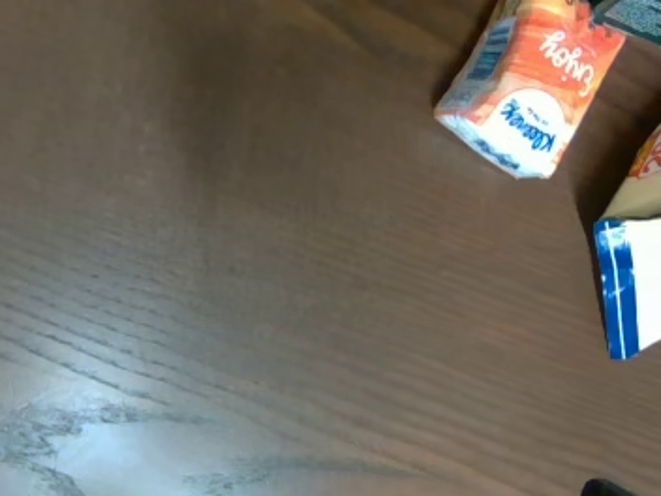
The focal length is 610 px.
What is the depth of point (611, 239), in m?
0.275
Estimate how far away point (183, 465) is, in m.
0.289
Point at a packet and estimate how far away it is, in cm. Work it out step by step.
Location: (517, 100)
Edge pixels: (479, 39), (588, 102)
Size in pixels = √((588 − 479)² + (102 − 39)²) = 126 px
Real size ≈ 5.2 cm
Depth = focal length × real size / size in pixels = 610 × 5.2 / 126 = 25.2 cm
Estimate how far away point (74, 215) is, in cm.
26.5
